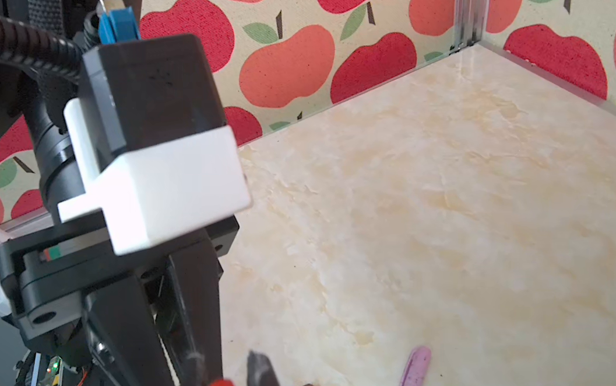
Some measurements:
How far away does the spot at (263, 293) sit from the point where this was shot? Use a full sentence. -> Seen from the camera, the spot at (263, 293) lies at a depth of 50.5 cm.
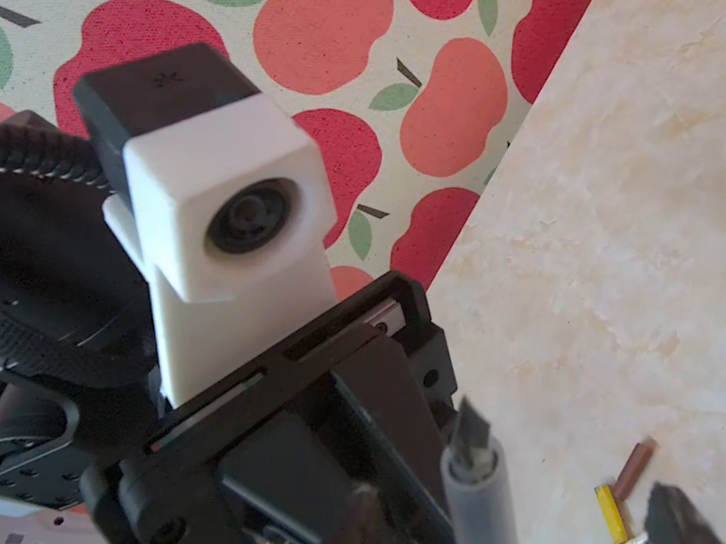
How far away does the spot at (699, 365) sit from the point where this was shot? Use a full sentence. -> Seen from the camera, the spot at (699, 365) lies at a depth of 36.0 cm.
